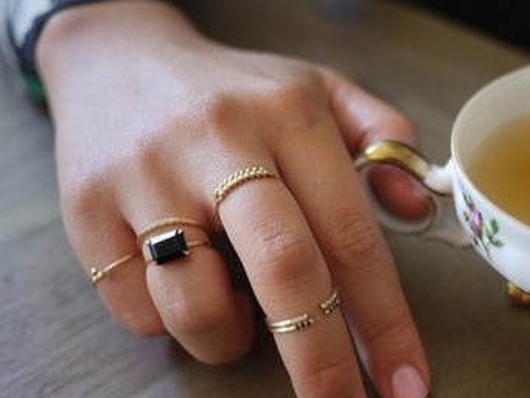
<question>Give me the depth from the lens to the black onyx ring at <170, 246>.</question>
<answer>10.9 inches</answer>
